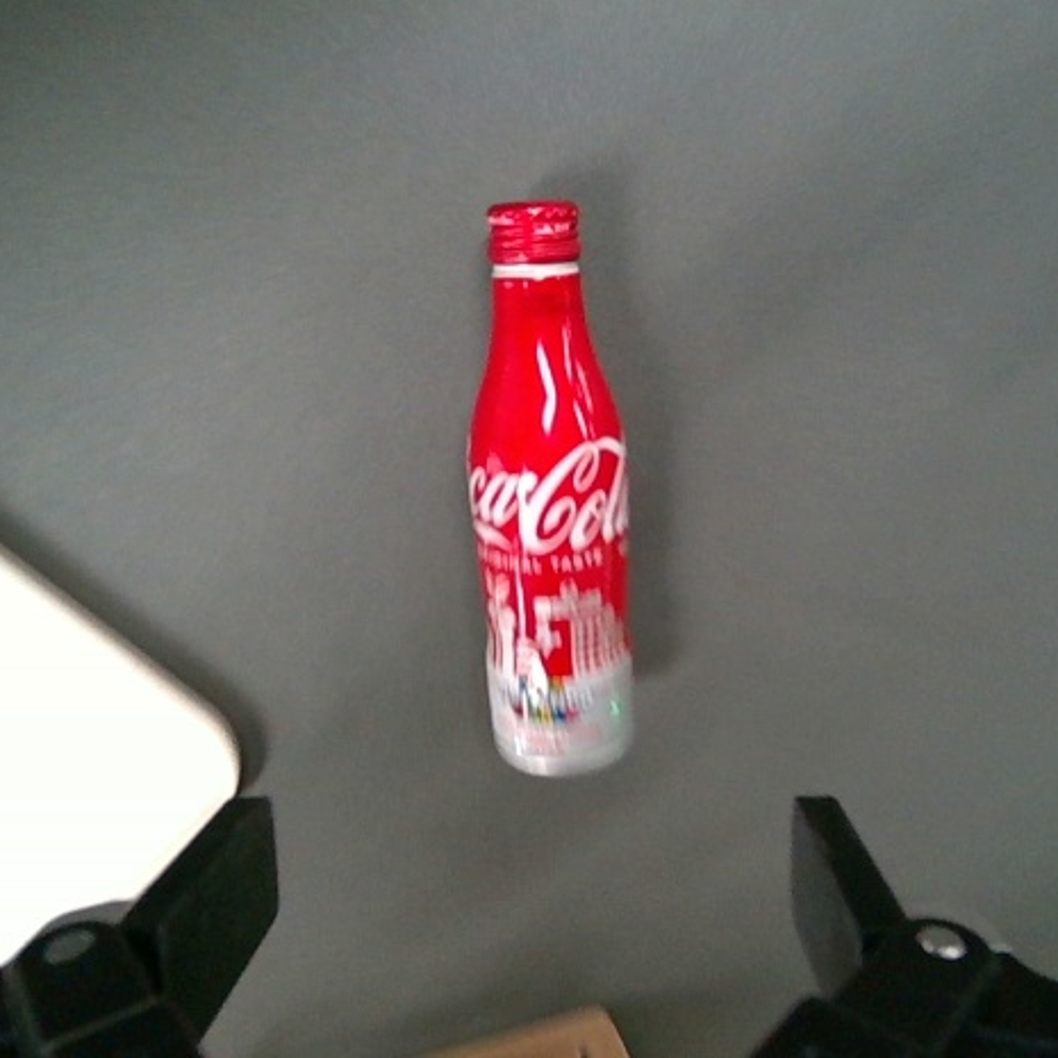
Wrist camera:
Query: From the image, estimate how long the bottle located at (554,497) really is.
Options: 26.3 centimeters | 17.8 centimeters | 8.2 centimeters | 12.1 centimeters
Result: 17.8 centimeters
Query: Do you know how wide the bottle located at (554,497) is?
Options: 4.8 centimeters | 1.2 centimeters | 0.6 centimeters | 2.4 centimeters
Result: 4.8 centimeters
